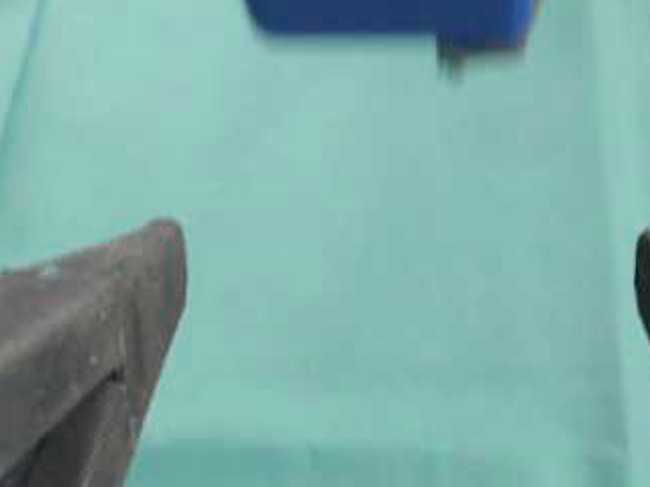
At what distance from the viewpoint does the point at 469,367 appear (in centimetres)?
44.9

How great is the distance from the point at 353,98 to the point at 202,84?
6.1 cm

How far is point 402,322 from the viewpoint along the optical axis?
45.9 centimetres

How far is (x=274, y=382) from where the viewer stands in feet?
1.46

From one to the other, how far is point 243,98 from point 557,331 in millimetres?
157

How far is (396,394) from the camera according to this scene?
443 mm

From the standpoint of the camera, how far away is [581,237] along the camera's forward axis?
0.48 meters

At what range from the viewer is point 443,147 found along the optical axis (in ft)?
1.66

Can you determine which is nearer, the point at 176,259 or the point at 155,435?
the point at 176,259

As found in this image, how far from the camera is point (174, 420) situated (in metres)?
0.44

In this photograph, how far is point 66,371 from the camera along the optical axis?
0.405ft

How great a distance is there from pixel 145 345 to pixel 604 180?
36.9 cm

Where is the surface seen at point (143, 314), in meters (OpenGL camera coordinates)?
(-0.021, -0.008, -0.149)

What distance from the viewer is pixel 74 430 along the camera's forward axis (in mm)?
140

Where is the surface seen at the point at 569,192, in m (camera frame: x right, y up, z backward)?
(0.094, 0.019, -0.493)

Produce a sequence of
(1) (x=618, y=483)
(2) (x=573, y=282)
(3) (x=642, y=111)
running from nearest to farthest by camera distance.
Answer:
(1) (x=618, y=483) → (2) (x=573, y=282) → (3) (x=642, y=111)

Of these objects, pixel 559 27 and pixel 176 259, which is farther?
pixel 559 27

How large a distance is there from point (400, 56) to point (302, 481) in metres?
0.19

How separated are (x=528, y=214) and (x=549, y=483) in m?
0.11

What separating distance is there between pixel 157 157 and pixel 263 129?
0.140 ft

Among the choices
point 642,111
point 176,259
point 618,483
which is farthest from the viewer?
point 642,111

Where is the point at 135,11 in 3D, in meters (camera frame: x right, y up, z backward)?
(-0.079, 0.097, -0.546)

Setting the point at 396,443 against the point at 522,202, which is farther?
the point at 522,202
